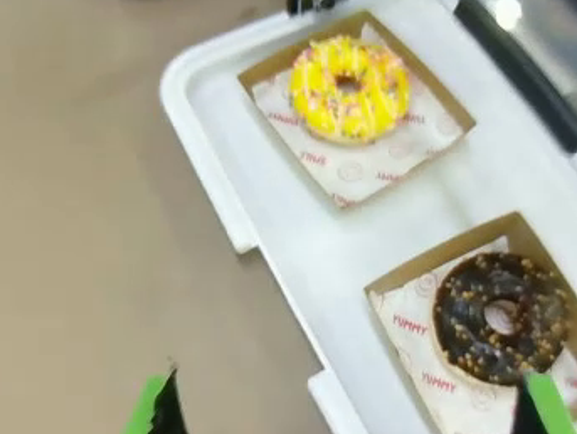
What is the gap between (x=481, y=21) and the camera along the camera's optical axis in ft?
0.89

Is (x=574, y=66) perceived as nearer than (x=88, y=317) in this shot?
Yes

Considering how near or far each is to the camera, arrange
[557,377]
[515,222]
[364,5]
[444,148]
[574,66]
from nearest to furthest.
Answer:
[574,66] → [557,377] → [515,222] → [444,148] → [364,5]

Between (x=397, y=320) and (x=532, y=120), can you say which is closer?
(x=397, y=320)

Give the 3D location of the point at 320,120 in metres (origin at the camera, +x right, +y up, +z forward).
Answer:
(0.023, 0.072, 0.453)

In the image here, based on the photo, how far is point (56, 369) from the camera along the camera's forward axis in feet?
1.33

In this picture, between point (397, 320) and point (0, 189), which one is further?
point (0, 189)

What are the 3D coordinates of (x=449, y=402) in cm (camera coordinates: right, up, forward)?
(10.6, -12.3, 38.2)

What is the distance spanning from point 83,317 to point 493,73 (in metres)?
0.39

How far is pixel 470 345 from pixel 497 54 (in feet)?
0.64

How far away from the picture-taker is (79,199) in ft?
1.52

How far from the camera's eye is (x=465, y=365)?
0.37 m

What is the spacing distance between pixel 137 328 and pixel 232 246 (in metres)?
0.09

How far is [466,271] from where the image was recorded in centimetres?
39.3

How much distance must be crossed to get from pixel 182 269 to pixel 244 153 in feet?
0.33

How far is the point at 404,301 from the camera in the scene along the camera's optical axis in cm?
40.5

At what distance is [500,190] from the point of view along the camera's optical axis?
0.45 meters

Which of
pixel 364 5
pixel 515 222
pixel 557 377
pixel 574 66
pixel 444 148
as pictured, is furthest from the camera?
pixel 364 5

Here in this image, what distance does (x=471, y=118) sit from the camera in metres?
0.45

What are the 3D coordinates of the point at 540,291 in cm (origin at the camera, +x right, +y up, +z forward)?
(16.7, -5.0, 38.0)

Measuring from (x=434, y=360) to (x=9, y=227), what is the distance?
13.34 inches

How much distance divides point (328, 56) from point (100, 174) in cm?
20.3

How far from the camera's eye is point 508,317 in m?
0.38
